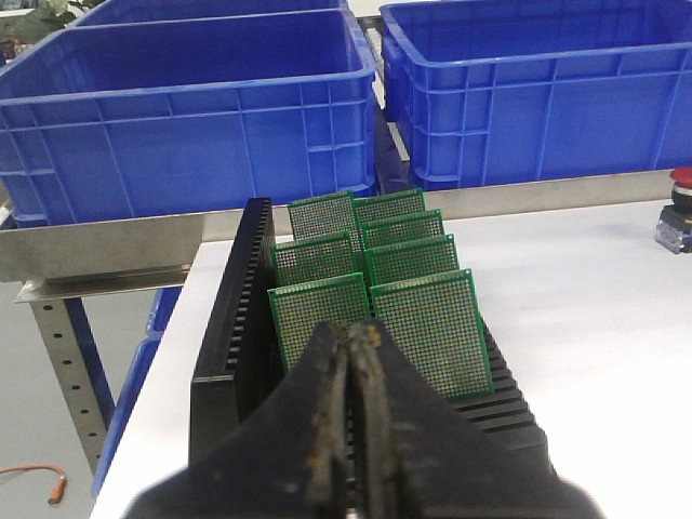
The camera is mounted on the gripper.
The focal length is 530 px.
sensor-to-point column 311, row 231 distance: 46.9cm
viewer distance to point column 575, row 364: 38.5cm
farther object (point column 354, row 307 | point column 479, row 180): point column 479, row 180
point column 526, row 321 distance to camera: 43.7cm
camera-to-point column 317, row 83 distance: 53.7cm
point column 162, row 187 camera distance: 59.1cm
